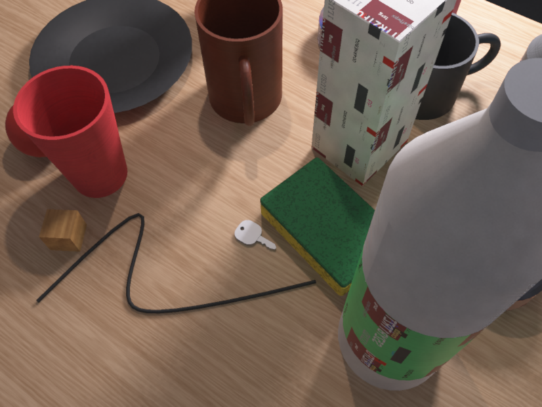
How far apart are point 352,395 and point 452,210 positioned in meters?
0.261

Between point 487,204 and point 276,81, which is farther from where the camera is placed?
point 276,81

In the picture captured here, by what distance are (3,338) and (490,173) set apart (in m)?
0.421

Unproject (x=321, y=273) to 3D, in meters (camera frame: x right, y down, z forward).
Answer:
(0.044, 0.061, 0.482)

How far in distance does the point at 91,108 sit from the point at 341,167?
0.792ft

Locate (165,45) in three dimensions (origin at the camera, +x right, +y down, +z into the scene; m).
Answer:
(-0.118, -0.177, 0.618)

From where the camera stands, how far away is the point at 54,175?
54.5cm

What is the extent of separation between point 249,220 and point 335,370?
15.4 centimetres

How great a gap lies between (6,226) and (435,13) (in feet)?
1.372

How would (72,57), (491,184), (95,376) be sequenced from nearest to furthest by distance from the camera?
(491,184), (95,376), (72,57)

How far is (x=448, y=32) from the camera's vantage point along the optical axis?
1.828 ft

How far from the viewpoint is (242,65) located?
0.480 m

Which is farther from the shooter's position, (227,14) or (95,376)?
(227,14)

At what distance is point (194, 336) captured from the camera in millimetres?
465

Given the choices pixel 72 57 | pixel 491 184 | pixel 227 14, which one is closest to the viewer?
pixel 491 184

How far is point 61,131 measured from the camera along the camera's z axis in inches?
20.06

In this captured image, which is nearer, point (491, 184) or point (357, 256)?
point (491, 184)

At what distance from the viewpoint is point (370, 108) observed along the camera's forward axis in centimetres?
44.1

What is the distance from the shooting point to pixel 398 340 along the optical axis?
13.06 inches

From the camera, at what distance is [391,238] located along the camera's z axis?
0.847 feet

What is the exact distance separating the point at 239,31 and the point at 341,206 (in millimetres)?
214

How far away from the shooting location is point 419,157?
0.247 meters

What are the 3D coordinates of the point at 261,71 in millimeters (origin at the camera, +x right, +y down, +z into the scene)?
(-9, -123, 513)
